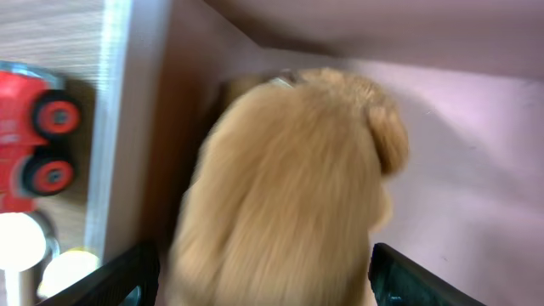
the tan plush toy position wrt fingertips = 0.5 cm to the right; 2.9 cm up; 1.1 cm back
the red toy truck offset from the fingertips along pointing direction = 9.3 cm
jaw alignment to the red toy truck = 14.4 cm to the left; 2.3 cm up
